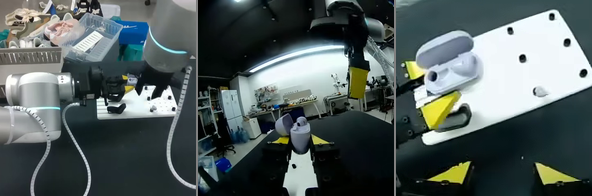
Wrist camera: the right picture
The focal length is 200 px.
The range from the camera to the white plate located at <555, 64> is 30 centimeters.
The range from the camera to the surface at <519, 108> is 30 centimeters.
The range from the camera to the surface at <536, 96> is 30 centimeters.
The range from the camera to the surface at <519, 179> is 28 centimeters.
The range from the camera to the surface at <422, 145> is 32 centimeters.
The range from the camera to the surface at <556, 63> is 30 centimeters.
